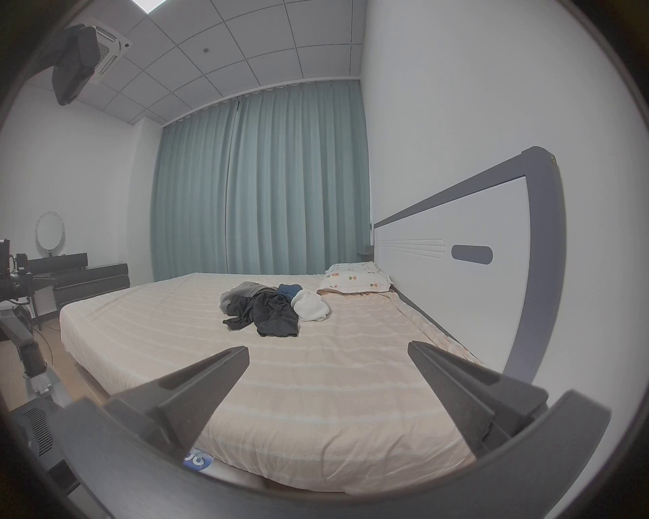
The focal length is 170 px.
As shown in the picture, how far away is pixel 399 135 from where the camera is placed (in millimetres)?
776

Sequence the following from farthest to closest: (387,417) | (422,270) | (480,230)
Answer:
(422,270), (480,230), (387,417)

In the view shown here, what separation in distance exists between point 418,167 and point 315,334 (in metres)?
0.755

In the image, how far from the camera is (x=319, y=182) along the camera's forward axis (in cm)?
185.2

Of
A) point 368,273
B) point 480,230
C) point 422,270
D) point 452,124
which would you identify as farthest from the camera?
point 368,273

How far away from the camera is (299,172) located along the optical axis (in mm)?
1852

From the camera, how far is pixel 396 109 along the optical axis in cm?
74.1

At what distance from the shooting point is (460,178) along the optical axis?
37.0 centimetres

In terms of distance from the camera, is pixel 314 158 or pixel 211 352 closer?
pixel 211 352

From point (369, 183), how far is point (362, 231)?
54.5 cm

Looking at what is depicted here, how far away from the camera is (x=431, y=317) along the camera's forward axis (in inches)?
21.22

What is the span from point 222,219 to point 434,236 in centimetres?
222.4

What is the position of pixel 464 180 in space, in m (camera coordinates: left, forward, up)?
(-0.363, 0.349, 0.205)

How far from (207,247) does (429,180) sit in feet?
7.949

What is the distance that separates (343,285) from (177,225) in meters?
2.537

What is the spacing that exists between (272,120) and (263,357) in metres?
2.509

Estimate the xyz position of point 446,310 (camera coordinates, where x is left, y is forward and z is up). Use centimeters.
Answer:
(-37.1, 45.3, -15.1)

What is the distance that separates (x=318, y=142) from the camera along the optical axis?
5.911 feet

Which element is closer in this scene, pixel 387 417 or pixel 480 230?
pixel 387 417

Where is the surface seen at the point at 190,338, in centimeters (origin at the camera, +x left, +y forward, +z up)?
(44.9, 47.3, -26.3)

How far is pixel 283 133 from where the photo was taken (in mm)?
1813

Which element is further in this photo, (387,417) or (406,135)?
(406,135)

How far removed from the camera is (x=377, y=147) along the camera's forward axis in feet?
4.301
